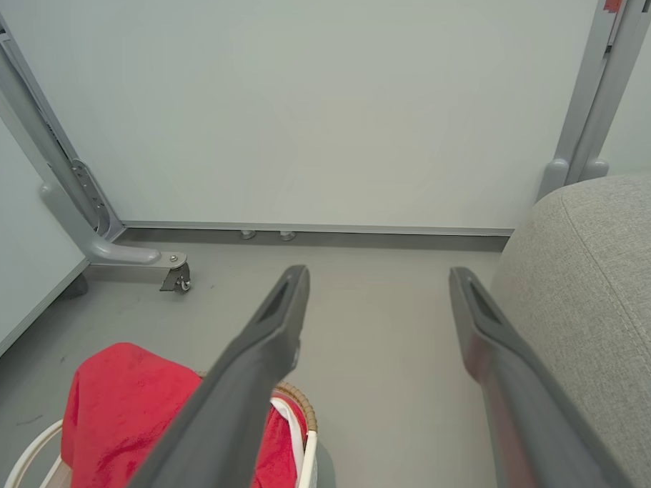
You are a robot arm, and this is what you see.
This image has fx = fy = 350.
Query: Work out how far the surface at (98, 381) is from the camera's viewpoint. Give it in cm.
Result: about 41.5 centimeters
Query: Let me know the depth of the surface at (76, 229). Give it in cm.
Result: about 72.7 centimeters
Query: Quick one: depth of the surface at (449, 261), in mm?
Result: about 741 millimeters
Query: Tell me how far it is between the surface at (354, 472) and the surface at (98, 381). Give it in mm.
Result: about 333 millimeters
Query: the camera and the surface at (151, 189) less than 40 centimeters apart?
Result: no
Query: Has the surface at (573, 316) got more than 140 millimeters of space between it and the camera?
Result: yes
